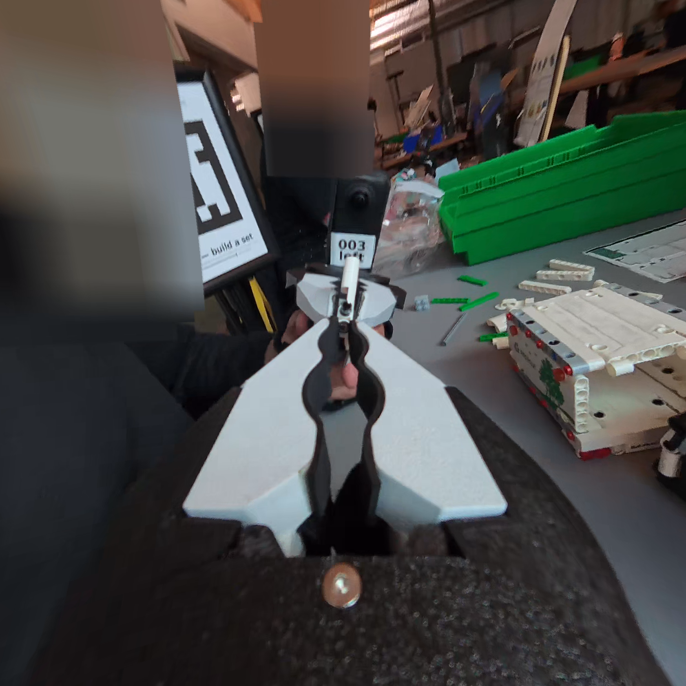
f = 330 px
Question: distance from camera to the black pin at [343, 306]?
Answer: Around 6.2 in.

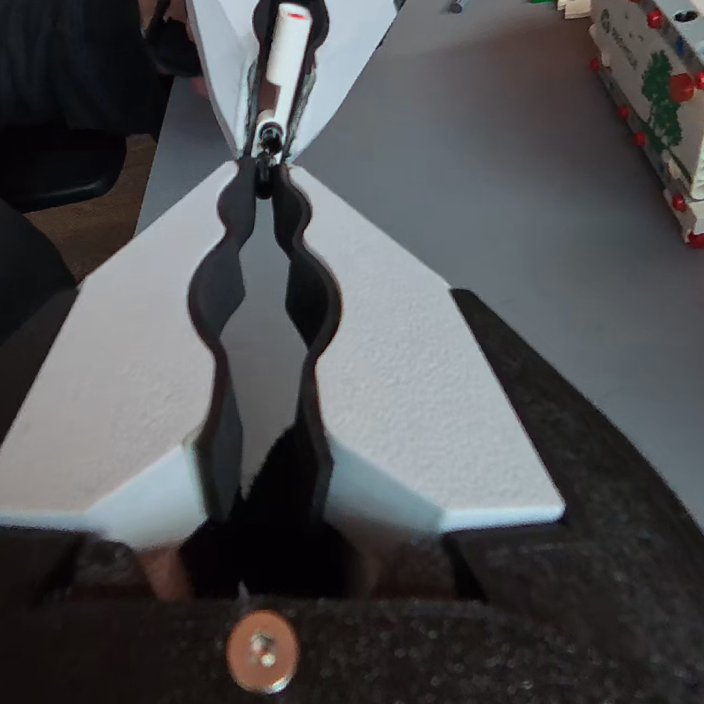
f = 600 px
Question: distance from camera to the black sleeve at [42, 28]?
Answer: Around 12.0 in.

